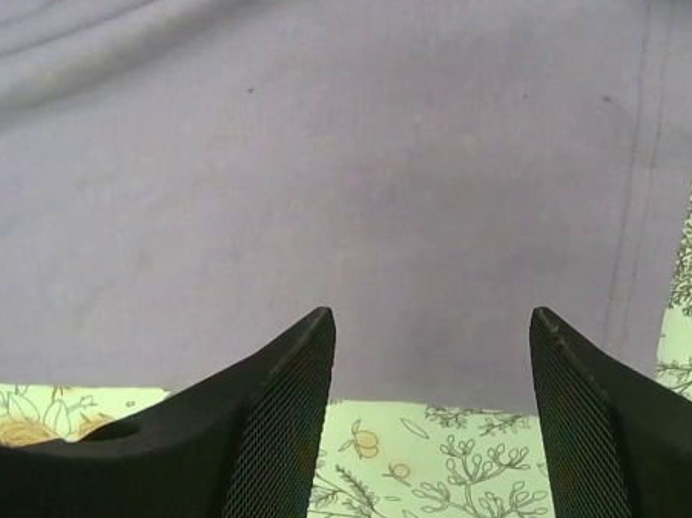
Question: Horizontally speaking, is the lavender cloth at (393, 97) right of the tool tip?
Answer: no

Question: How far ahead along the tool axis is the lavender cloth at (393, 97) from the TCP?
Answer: 3.2 in

